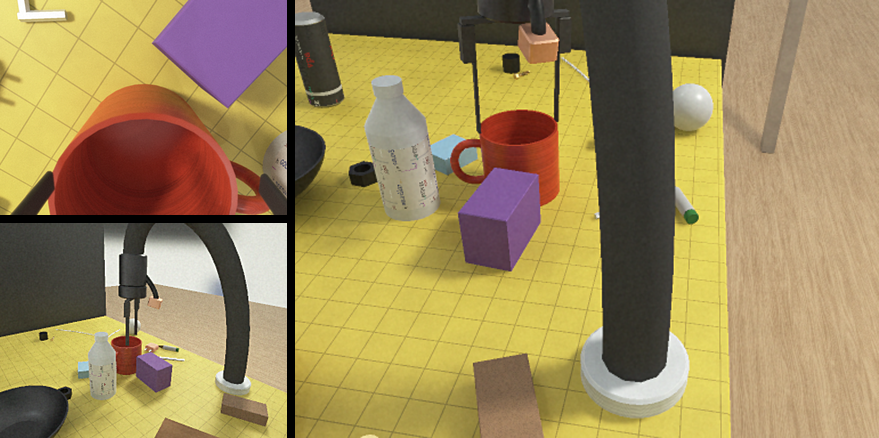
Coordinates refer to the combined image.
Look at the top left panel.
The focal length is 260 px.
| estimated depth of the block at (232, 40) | 124 mm |
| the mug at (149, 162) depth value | 207 mm |
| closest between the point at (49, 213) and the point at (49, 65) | the point at (49, 65) |
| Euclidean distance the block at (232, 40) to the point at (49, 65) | 133 mm |
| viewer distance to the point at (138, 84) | 195 mm |
